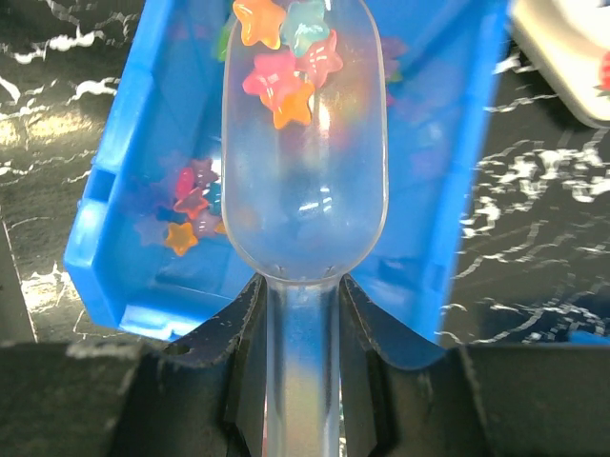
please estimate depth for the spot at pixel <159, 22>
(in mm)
154mm
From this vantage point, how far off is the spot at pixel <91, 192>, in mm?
143mm
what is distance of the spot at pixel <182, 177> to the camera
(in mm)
241mm
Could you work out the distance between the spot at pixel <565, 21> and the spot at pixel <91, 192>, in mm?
390mm
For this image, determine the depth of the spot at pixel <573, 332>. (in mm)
374mm
